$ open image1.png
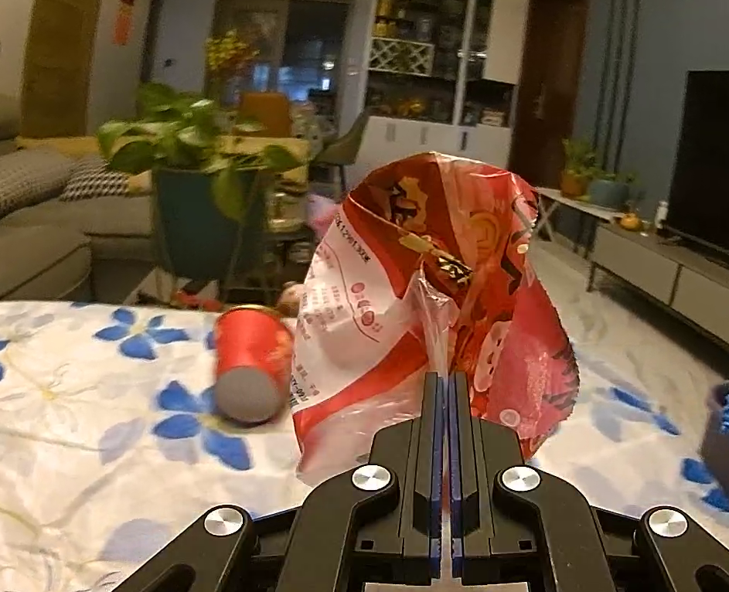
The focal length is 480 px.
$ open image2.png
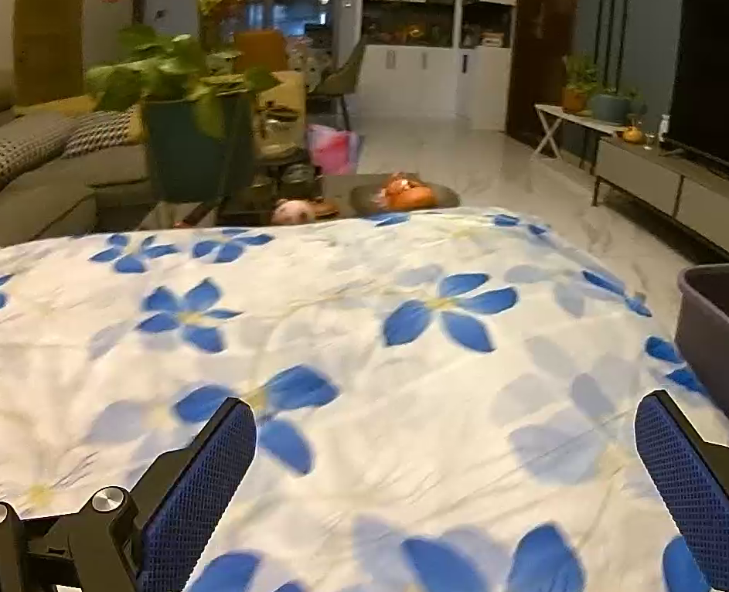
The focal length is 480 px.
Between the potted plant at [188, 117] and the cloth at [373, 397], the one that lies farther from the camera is the potted plant.
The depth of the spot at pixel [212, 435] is 10 cm.
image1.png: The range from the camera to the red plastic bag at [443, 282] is 15 cm.
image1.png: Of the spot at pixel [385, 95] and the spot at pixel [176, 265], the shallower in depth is the spot at pixel [176, 265].
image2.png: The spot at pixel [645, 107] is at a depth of 216 cm.
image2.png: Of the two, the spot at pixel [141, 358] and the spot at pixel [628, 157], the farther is the spot at pixel [628, 157].
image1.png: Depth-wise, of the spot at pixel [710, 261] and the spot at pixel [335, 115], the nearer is the spot at pixel [710, 261].
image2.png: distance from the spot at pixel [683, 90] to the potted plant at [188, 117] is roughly 214 cm
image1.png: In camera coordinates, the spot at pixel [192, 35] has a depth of 413 cm.
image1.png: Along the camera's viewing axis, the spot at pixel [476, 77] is 423 cm out.
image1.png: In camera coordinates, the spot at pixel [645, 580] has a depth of 6 cm.
